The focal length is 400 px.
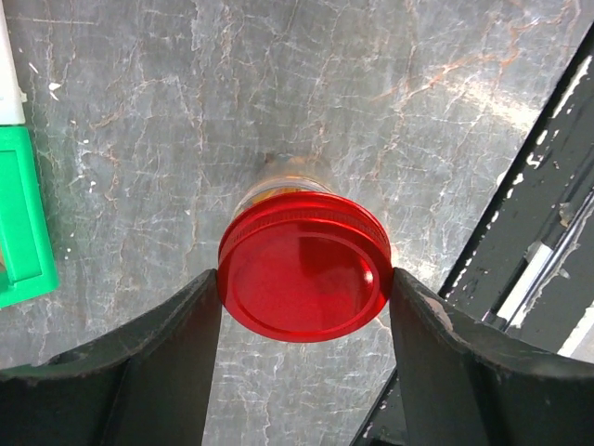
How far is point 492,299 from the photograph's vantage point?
327 millimetres

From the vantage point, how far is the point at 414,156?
29.7cm

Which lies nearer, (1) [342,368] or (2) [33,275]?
(2) [33,275]

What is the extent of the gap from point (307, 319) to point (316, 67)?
198 millimetres

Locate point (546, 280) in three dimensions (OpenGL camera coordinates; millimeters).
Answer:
(204, -47, -319)

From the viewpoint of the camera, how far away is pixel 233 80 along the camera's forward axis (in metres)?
0.285

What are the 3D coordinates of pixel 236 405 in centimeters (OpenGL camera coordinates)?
(-5.5, -16.6, -36.5)

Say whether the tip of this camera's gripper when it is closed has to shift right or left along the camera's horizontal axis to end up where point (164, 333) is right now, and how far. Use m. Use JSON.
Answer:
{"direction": "left", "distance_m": 0.031}

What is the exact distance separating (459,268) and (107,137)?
0.292 m

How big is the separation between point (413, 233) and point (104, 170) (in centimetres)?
24.2

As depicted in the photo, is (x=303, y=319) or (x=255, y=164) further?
(x=255, y=164)

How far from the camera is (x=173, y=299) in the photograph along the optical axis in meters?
0.109

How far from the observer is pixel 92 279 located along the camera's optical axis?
332 mm

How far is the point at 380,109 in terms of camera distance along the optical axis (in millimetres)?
288

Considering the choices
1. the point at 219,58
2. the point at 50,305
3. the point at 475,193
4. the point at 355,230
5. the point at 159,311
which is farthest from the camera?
the point at 50,305

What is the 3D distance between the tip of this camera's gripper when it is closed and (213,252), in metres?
0.187

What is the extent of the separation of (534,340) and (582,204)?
0.120m

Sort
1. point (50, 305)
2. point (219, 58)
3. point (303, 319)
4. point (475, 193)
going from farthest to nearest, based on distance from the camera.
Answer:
point (50, 305), point (475, 193), point (219, 58), point (303, 319)

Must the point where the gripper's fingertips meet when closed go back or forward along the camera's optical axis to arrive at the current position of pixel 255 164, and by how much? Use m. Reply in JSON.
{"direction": "forward", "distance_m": 0.153}

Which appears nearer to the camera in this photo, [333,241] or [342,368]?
[333,241]

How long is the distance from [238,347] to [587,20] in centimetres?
36.0

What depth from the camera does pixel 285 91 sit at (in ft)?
0.939

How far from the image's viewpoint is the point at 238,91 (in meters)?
0.287

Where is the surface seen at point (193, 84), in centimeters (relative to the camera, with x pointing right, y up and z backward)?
(-7.3, 9.9, -28.7)

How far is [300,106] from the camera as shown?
289mm

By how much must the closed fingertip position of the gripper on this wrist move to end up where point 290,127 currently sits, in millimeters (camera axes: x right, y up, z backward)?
(-8, 88, -144)

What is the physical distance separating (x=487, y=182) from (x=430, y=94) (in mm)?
81
